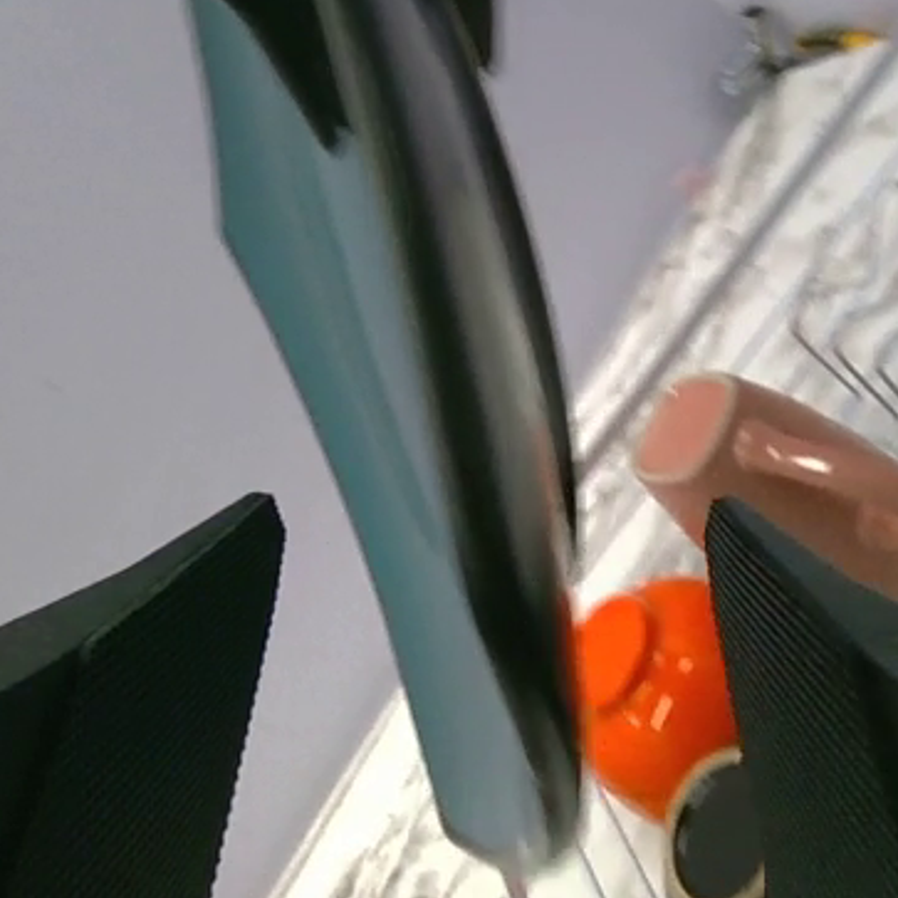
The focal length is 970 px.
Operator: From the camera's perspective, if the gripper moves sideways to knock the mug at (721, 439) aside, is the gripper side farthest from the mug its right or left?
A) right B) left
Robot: B)
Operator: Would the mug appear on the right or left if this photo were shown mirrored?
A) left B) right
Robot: A)
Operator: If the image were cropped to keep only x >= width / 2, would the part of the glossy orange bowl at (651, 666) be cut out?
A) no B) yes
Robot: A)
